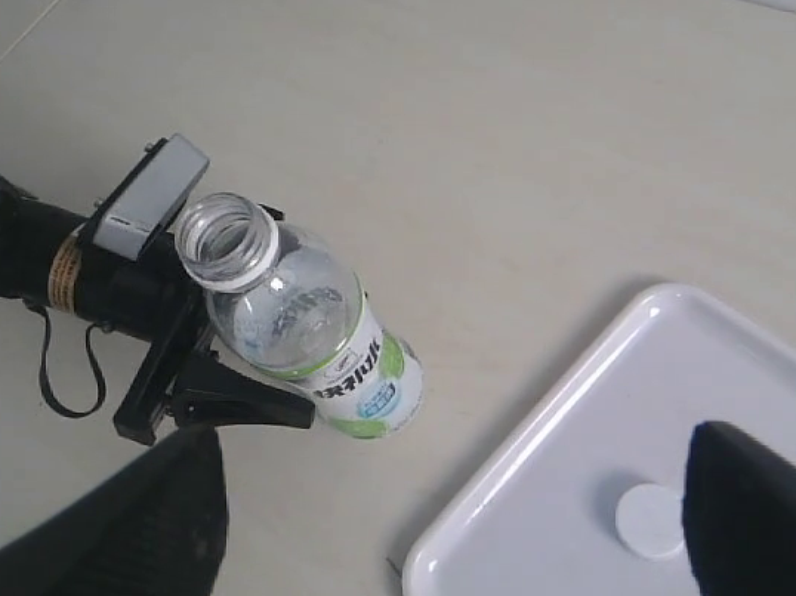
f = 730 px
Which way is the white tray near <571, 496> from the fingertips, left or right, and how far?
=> I'd say 0.075 metres to the right.
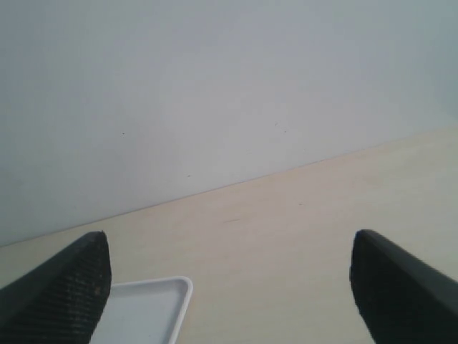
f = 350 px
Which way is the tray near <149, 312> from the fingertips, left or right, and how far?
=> I'd say 0.096 metres to the left.
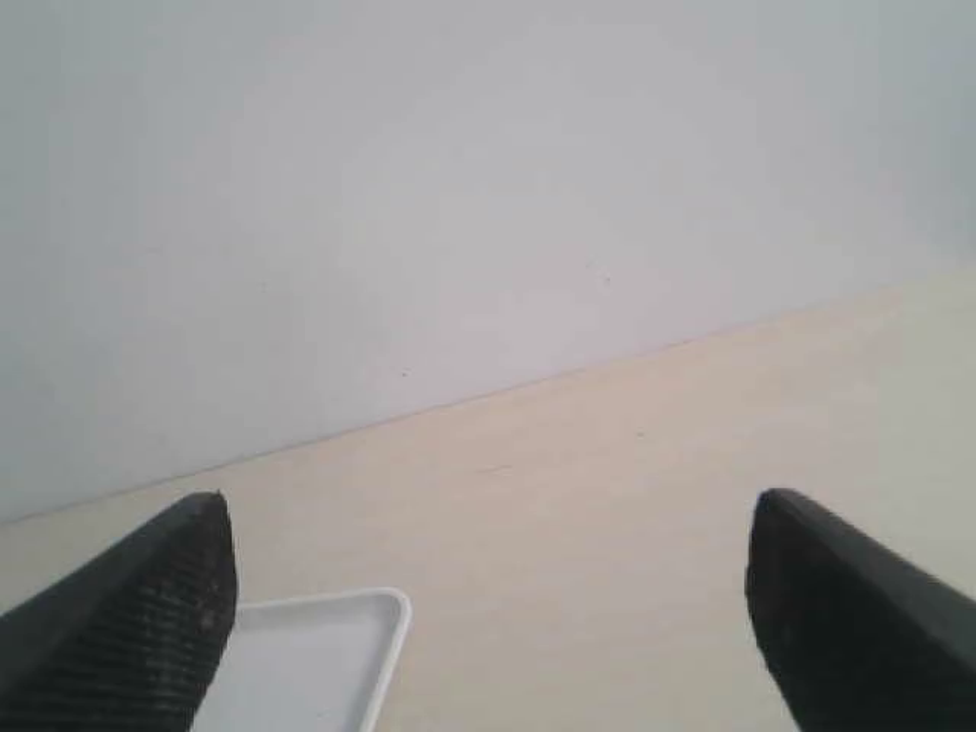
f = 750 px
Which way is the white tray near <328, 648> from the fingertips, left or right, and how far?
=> I'd say 0.093 metres to the left.
